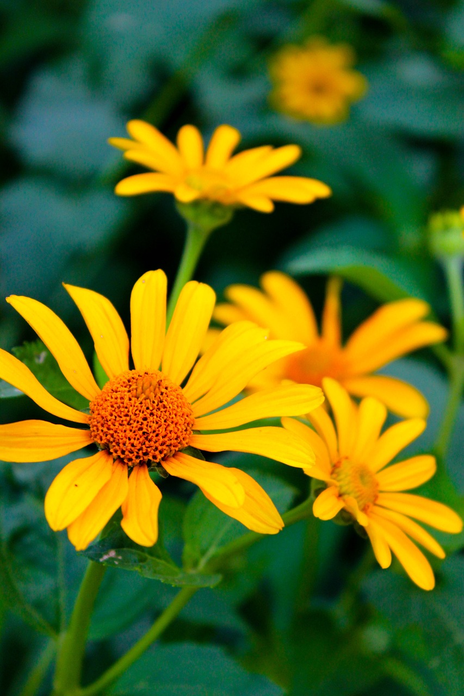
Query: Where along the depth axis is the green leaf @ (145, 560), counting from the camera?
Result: approx. 0.190 metres
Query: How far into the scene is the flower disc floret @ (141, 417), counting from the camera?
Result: approx. 0.198 metres
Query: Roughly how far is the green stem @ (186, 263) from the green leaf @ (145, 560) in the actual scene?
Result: approx. 0.079 metres
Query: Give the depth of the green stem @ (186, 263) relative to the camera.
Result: approx. 0.244 metres
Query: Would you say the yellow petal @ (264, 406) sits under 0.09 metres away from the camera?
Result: no
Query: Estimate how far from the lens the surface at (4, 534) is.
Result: approx. 0.231 metres
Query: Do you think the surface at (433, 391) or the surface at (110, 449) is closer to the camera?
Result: the surface at (110, 449)
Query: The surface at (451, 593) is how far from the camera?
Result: approx. 0.266 metres
